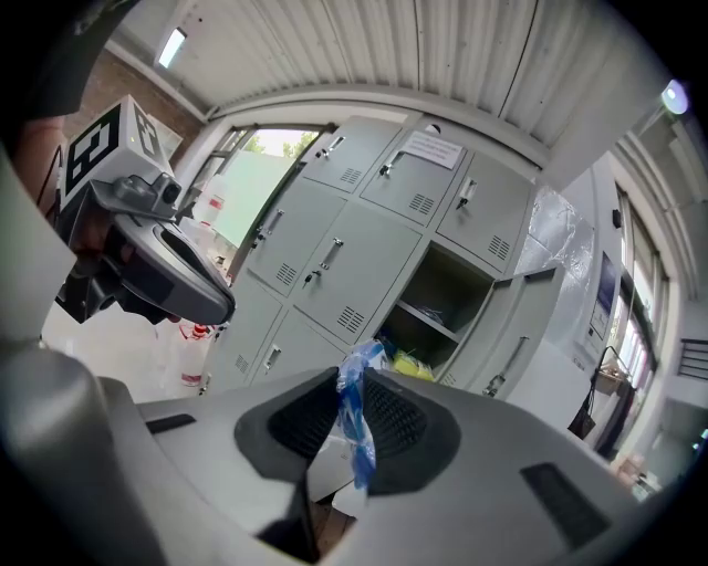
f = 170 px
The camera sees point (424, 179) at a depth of 51.0 centimetres.
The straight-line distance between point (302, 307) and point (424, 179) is 62.2 centimetres.
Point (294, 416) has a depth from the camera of 6.1 centimetres.
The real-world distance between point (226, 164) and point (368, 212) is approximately 298.6 centimetres.
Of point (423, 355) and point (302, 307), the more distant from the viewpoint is point (423, 355).
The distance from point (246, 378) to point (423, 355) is 85.1 centimetres.
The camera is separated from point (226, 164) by 191.1 centimetres.
